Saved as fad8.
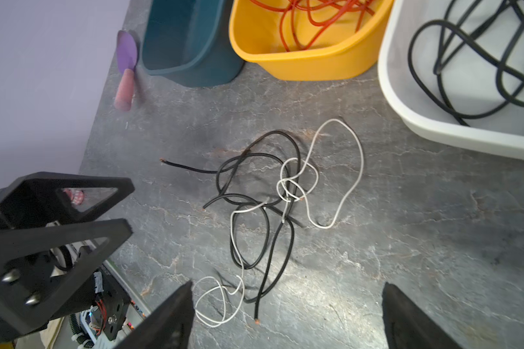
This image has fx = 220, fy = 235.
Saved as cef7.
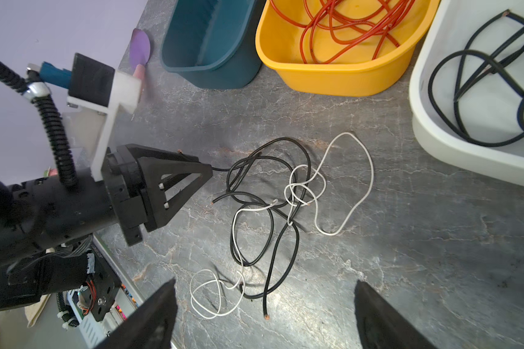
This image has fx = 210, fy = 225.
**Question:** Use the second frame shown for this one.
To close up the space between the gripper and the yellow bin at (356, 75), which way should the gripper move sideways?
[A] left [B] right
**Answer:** B

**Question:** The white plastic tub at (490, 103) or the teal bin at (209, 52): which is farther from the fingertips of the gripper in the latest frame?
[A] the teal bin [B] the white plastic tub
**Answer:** A

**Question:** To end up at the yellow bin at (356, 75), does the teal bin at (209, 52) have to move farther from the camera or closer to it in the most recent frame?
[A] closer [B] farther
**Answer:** A

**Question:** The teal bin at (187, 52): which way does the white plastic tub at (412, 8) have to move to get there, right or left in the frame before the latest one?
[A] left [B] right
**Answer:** A

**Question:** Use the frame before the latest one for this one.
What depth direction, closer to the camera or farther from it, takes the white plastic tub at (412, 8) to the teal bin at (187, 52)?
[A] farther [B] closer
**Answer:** A

